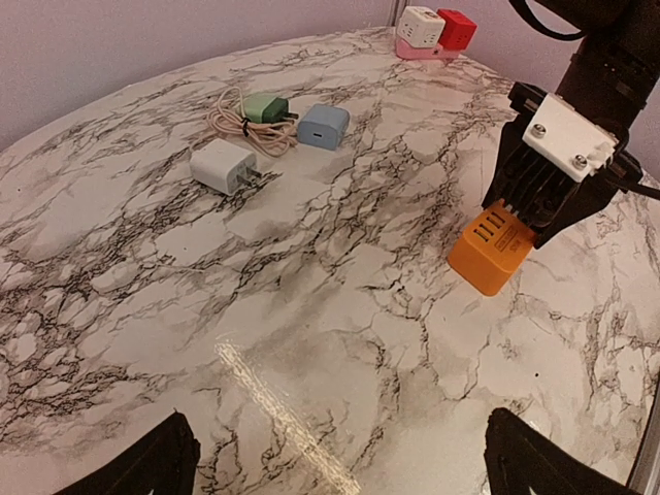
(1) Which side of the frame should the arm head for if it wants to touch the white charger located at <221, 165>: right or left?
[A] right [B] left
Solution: [B]
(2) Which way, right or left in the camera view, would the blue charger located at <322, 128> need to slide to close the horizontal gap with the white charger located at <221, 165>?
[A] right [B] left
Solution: [B]
